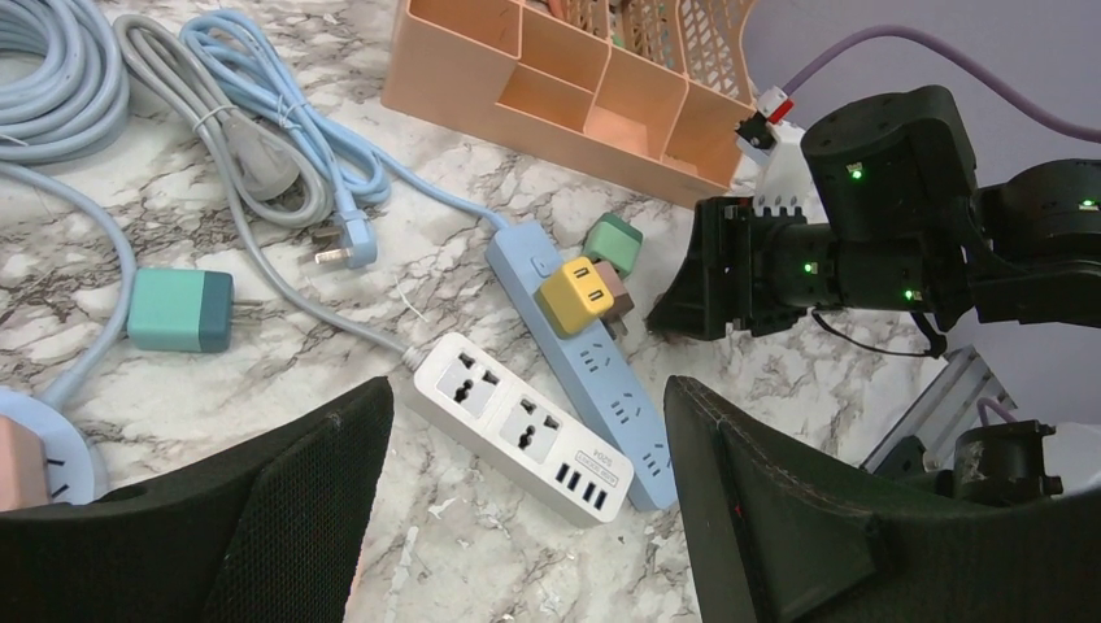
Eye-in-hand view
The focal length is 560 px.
Is the yellow plug more than 0.02 m wide?
a. No
b. Yes
b.
Could you work out how the yellow plug at (575,299) must move to reach the blue power strip at (605,392), in terms of the camera's left/right, up/down and forward/back?
a. left 0.02 m, then up 0.06 m, then forward 0.03 m
b. left 0.02 m, then down 0.06 m, then forward 0.03 m
c. right 0.02 m, then up 0.06 m, then forward 0.03 m
d. right 0.02 m, then down 0.06 m, then forward 0.03 m
d.
